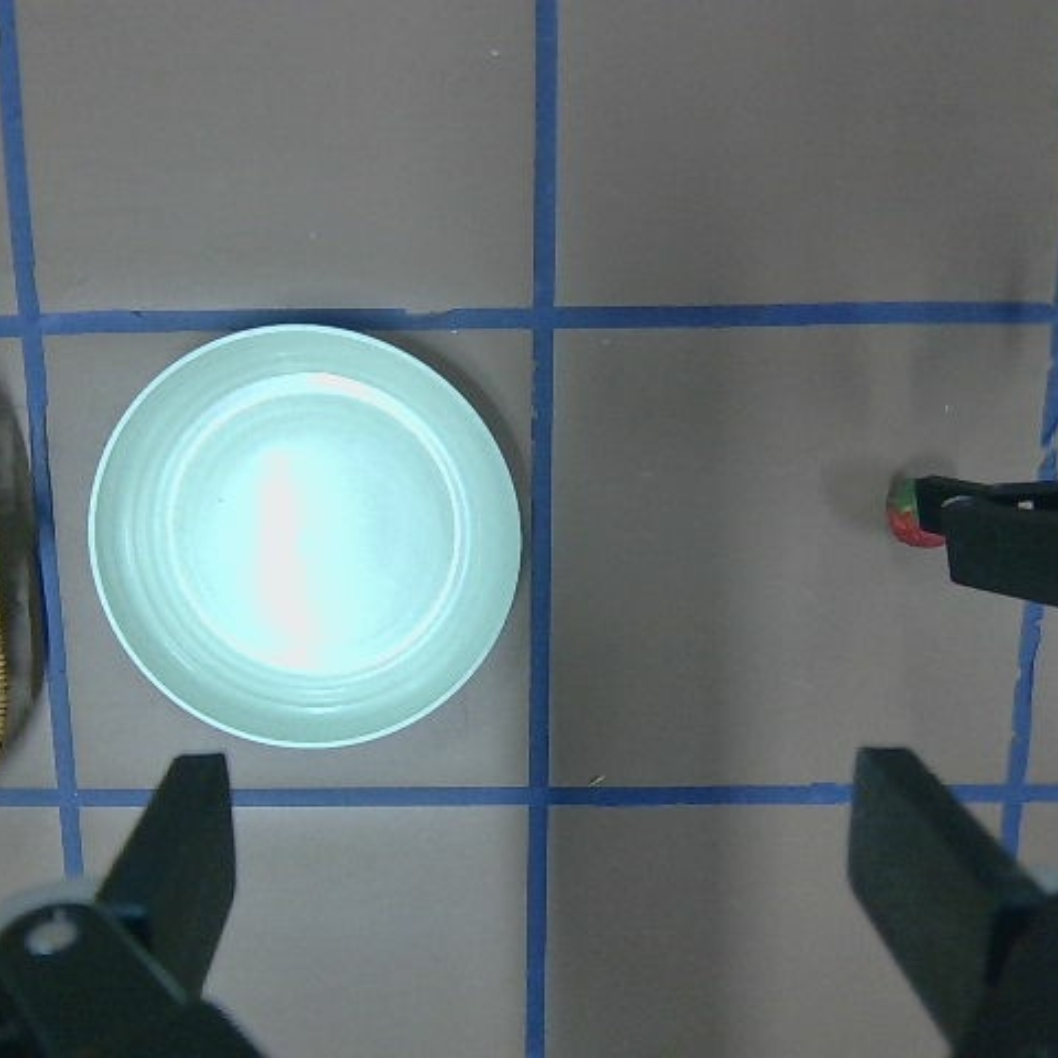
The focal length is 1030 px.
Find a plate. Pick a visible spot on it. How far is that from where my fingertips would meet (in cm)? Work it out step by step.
Where the fingertips would meet: at (539, 774), depth ~ 15.9 cm
Plate: at (307, 516), depth ~ 49.1 cm
Ahead = object depth - fingertip depth = 49.1 - 15.9 = 33.2 cm
Right of the fingertips ~ -8.7 cm
Down from the fingertips ~ -4.2 cm
Straight-line distance = sqrt(ahead**2 + right**2 + down**2) = sqrt(33.2**2 + (-8.7)**2 + (-4.2)**2) = 34.6 cm
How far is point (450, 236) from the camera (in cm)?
47.1
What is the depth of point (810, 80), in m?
0.457
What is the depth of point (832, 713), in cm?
51.3
